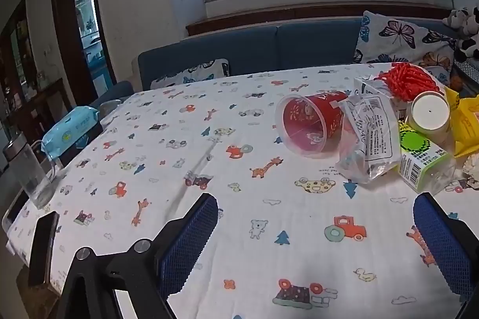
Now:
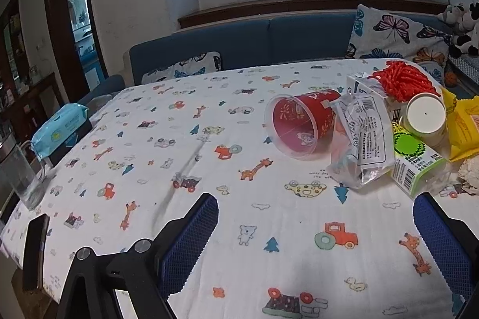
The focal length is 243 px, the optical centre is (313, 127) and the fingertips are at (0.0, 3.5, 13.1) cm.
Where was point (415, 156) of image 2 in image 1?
[420, 152]
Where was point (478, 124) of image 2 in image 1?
out of view
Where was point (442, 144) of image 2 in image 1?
[447, 142]
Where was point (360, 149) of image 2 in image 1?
[367, 146]
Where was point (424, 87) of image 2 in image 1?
[428, 86]
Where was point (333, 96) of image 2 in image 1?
[341, 97]
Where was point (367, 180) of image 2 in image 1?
[375, 175]
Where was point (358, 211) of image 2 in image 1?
[367, 206]
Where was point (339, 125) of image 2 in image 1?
[347, 124]
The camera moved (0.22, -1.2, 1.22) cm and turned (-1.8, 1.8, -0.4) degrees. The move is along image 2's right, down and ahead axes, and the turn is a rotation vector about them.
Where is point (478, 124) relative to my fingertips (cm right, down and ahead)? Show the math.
Same point in image 1: out of view, so can't triangulate
Depth by eye ≈ 26.4 cm
Right of the camera ≈ 21.5 cm
Down from the camera ≈ -0.3 cm
Offset = (right, down, depth) - fingertips = (21.5, -0.3, 26.4) - (0.0, 3.5, 13.1) = (21.5, -3.8, 13.3) cm
Would the fingertips close on that exact spot? no
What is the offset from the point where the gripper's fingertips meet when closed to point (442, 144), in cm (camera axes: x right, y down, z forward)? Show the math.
Same point in image 1: (447, 142)
Lens distortion: too large to triangulate
Depth by eye ≈ 28.4 cm
Right of the camera ≈ 16.9 cm
Down from the camera ≈ 2.3 cm
Offset = (right, down, depth) - fingertips = (16.9, 2.3, 28.4) - (0.0, 3.5, 13.1) = (16.9, -1.2, 15.3) cm
Would the fingertips close on that exact spot? no
